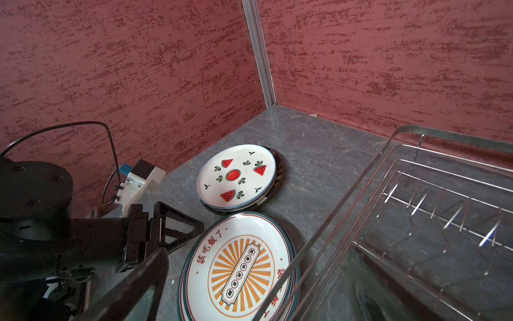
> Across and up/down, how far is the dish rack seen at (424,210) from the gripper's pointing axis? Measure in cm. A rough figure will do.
right by 30 centimetres, then down by 13 centimetres
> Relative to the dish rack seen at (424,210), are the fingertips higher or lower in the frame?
lower
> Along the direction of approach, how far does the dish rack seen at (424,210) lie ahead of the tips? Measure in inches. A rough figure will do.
7 inches
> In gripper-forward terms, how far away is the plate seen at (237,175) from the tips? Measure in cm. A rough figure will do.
33 centimetres
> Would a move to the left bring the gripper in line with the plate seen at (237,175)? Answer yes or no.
yes
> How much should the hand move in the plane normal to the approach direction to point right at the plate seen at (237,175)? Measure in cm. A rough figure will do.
left by 4 centimetres, then down by 16 centimetres
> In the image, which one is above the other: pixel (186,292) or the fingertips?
the fingertips
